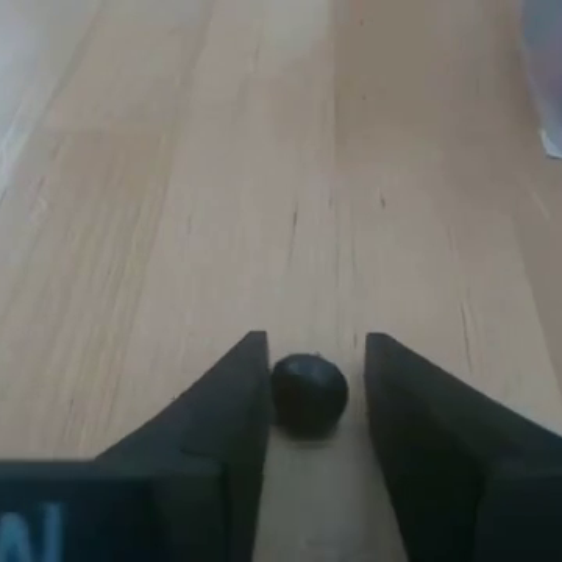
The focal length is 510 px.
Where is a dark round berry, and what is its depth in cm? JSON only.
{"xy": [308, 380], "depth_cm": 9.7}
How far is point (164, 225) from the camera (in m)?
0.140
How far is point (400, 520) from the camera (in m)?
0.090
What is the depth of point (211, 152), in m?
0.160
